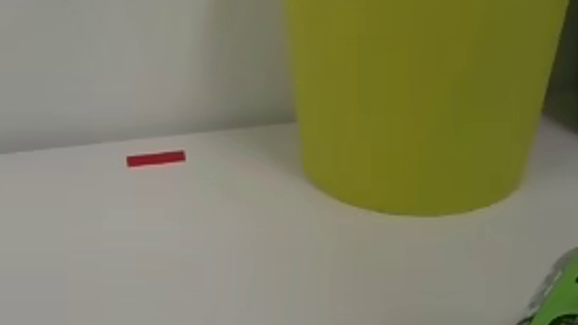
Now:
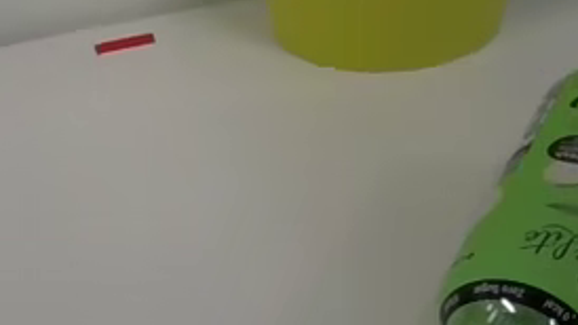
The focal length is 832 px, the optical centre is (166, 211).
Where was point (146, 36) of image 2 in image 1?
[178, 154]
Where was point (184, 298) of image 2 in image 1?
out of view
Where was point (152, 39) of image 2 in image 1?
[184, 157]
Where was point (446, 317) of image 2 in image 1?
out of view
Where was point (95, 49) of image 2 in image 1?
[127, 161]
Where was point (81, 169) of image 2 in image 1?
[97, 284]
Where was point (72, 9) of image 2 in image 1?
[109, 120]
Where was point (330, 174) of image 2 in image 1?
[338, 316]
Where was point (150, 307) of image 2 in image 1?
out of view
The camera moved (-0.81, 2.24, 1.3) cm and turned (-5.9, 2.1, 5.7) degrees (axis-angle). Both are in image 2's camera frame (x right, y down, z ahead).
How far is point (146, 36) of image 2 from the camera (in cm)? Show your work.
Match in image 1: (178, 154)
Lens distortion: small
With the camera's turn undone = (178, 154) rotated by (5.9, -2.1, -5.7) degrees = (137, 68)
Disparity in y = 68 - 36 = 32 px
Pixels from centre = 68 - 211 = -143 px
Depth = (focal length * move down - pixels from centre * move ahead) / disparity = (832 * 2.24 - (-143) * 1.3) / 32 = (1863.68 - (-185.9)) / 32 = 2049.58 / 32 = 64.0 cm
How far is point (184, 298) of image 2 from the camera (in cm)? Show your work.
Match in image 1: out of view, so can't triangulate
Depth ~ 39.6 cm
